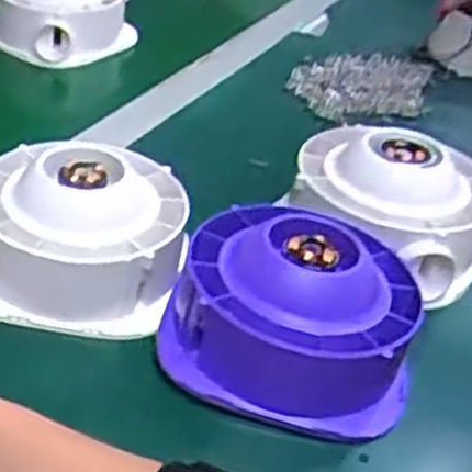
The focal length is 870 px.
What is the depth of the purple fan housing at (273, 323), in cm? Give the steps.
Opposite edges: (162, 314), (409, 385)
True size ≈ 14.3 cm
Apparent size = √((409 - 162)² + (385 - 314)²) = 257 px
Distance from the camera = focal length · true size / apparent size = 870 · 14.3 / 257 = 48.4 cm
